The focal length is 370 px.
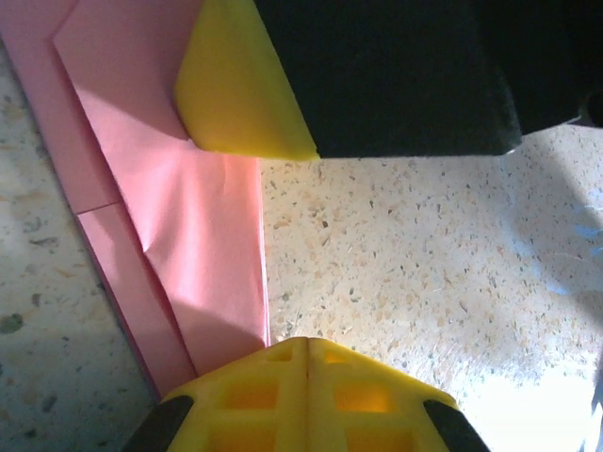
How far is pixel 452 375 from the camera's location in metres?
0.14

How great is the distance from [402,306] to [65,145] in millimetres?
107

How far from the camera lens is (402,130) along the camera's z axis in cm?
6.1

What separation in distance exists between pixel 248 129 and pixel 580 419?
0.23 metres

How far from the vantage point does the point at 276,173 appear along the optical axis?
0.10 meters

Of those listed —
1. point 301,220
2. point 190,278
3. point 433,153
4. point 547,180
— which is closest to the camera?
point 433,153

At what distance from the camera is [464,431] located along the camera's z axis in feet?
0.18

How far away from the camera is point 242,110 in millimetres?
69

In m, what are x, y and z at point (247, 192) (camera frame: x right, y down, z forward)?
(-0.014, -0.009, 0.096)

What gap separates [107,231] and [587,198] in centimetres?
28.8

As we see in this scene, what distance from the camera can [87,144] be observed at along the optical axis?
0.08m

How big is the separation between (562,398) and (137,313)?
20.6cm

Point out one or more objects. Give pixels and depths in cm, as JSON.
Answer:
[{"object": "folded pink paper", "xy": [203, 234], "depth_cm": 8.7}]

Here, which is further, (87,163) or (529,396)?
(529,396)

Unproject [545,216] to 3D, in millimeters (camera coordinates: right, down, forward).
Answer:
(137, -5, 203)

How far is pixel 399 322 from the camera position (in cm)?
12.3

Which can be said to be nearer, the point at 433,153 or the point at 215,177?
the point at 433,153

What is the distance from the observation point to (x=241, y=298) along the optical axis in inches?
3.56
